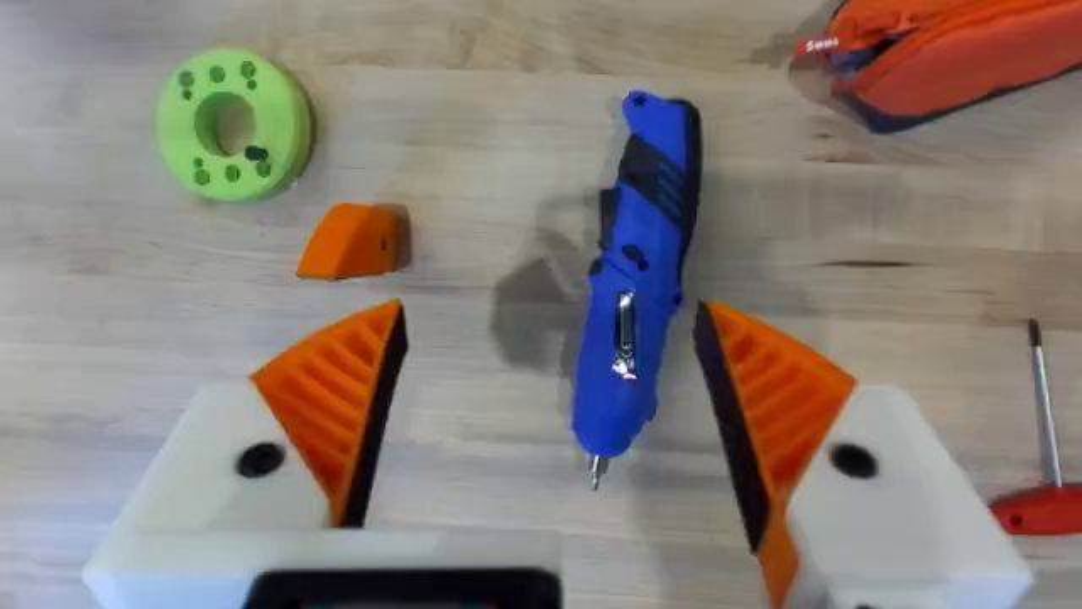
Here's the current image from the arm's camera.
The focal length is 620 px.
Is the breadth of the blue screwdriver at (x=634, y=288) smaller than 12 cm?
Yes
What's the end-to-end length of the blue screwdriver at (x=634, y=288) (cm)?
22.6
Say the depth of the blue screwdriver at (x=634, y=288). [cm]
33.5
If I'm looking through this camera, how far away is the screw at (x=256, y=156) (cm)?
35.6
